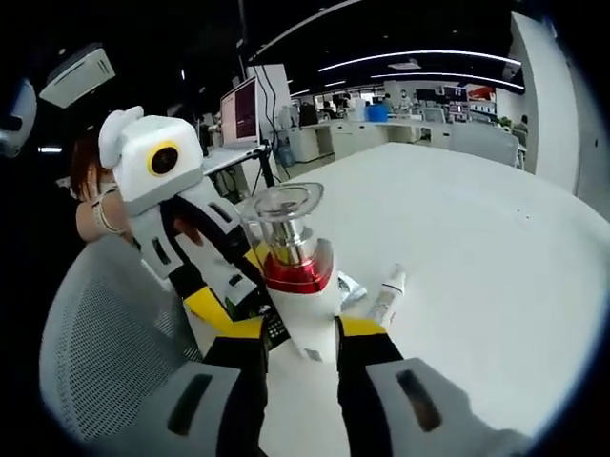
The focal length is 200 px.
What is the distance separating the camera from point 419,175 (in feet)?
1.685

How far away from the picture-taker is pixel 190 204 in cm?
15.4

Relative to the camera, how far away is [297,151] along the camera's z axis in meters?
3.638

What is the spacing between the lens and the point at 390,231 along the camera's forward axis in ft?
1.056

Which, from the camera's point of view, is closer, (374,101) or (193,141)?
(193,141)

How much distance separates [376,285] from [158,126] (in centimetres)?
27.4

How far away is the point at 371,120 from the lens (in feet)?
8.037

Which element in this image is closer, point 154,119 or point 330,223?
point 154,119

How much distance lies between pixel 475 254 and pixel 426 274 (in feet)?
0.337

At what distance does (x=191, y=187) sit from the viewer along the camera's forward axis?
0.159 meters

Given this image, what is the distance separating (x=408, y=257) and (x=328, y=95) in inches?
222.18

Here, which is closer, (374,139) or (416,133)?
(374,139)

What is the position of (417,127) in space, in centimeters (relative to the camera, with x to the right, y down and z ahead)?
(133.0, -117.6, 185.0)

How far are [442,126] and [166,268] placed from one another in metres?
2.902

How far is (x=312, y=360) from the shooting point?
16.7 cm

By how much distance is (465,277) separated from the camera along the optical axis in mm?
199

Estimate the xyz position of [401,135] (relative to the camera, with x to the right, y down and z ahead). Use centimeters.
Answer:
(161.1, -151.8, 277.1)
